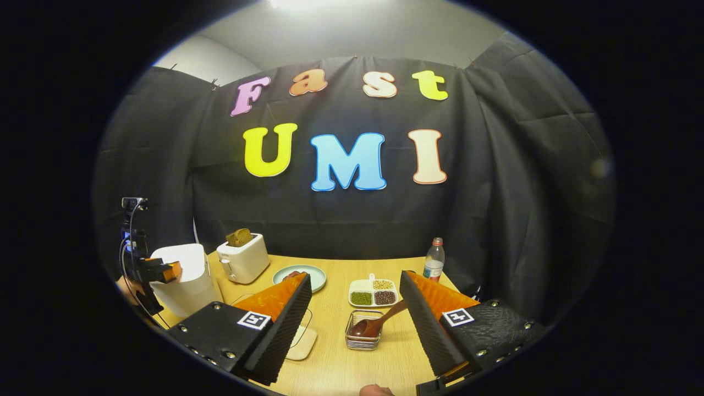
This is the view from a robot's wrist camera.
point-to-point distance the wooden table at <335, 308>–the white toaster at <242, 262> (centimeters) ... 36.6
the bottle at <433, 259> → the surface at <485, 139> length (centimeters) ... 72.8
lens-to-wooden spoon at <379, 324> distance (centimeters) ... 27.0
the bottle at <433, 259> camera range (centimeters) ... 45.7
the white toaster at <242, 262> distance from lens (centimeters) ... 49.6
